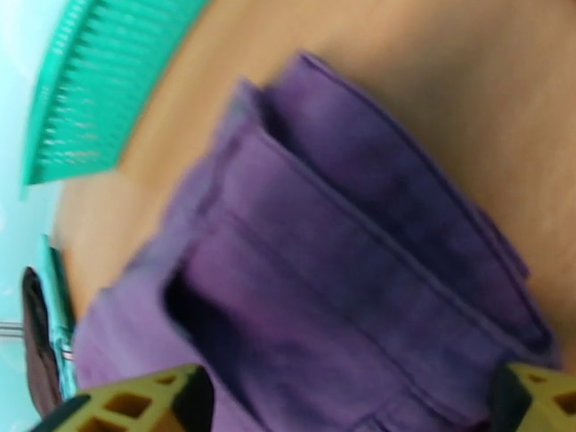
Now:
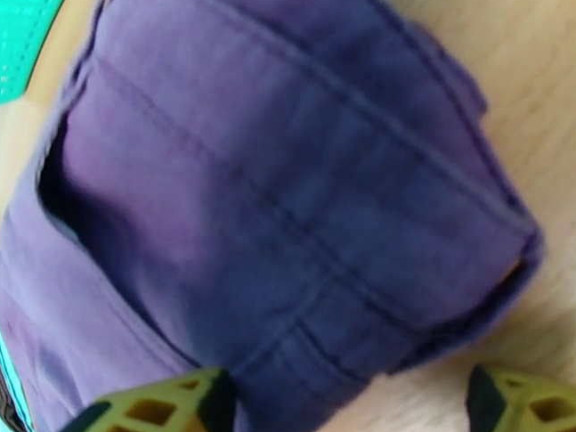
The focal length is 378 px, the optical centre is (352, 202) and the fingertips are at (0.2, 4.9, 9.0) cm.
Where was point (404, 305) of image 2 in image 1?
[458, 413]
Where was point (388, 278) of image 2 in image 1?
[447, 396]
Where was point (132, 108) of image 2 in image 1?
[260, 256]
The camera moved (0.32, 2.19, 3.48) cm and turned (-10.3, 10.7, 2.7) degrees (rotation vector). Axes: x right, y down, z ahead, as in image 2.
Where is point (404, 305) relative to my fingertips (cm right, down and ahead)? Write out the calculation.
Match in image 1: (458, 413)
Lens distortion: too large to triangulate
Estimated depth ≈ 7.7 cm
Right of the camera = (x - centre x) * depth / focal length = (404 - 352) * 7.7 / 378 = 1.1 cm
Down from the camera = (y - centre y) * depth / focal length = (305 - 202) * 7.7 / 378 = 2.1 cm
Offset = (right, down, depth) - fingertips = (1.1, 2.1, 7.7) - (0.2, 4.9, 9.0) = (0.9, -2.8, -1.3) cm
Between the fingers? no
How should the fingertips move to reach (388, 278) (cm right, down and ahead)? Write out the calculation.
Match in image 1: (447, 396)
Lens distortion: too large to triangulate
Estimated depth ≈ 7.6 cm
Right of the camera = (x - centre x) * depth / focal length = (388 - 352) * 7.6 / 378 = 0.7 cm
Down from the camera = (y - centre y) * depth / focal length = (278 - 202) * 7.6 / 378 = 1.5 cm
Offset = (right, down, depth) - fingertips = (0.7, 1.5, 7.6) - (0.2, 4.9, 9.0) = (0.5, -3.4, -1.4) cm
Between the fingers? no
